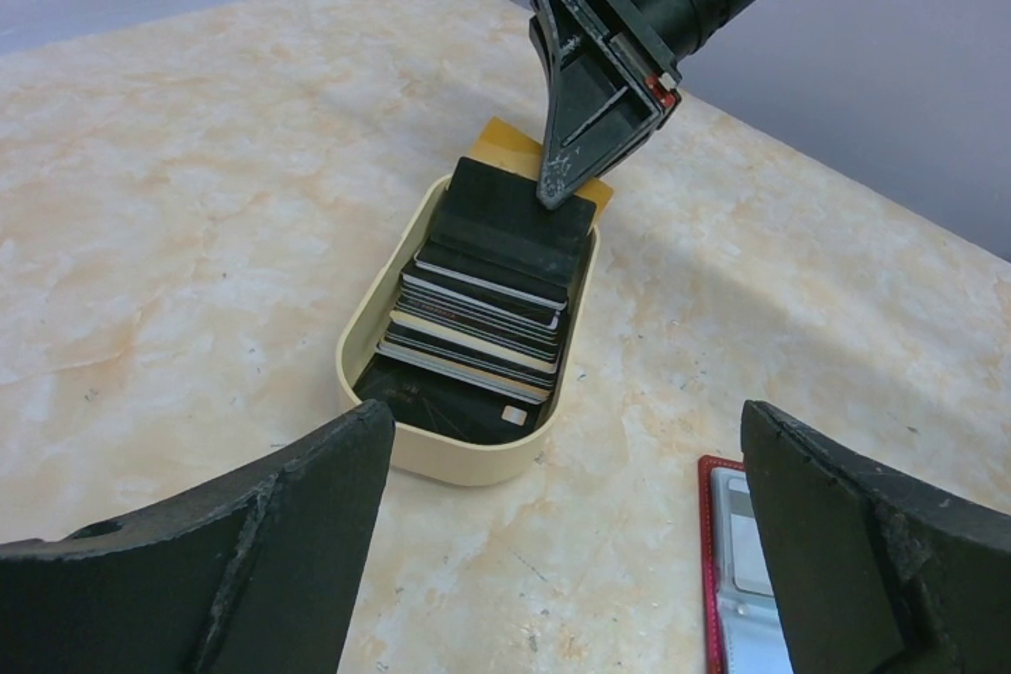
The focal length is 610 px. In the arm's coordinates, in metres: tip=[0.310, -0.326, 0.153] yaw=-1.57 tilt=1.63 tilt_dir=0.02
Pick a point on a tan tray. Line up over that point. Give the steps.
Tan tray: at (447, 459)
Where the gripper would land: (495, 612)
Error right in the image ≈ -0.028 m
Error up in the image ≈ 0.050 m
Image right, in the arm's axes = (cos(yaw), sin(yaw)) = (cos(-1.57), sin(-1.57)) = (0.001, -1.000)
Image up, in the arm's axes = (-sin(yaw), cos(yaw)) = (1.000, 0.001)
Move = error right × image right + error up × image up = -0.028 × (0.001, -1.000) + 0.050 × (1.000, 0.001) = (0.050, 0.028) m
Goal = tip + move = (0.310, -0.326) + (0.050, 0.028) = (0.360, -0.298) m
Distance to move = √(0.050² + 0.028²) = 0.057 m
Already lined up (within 0.02 m)? 0.057 ≥ 0.02, so no
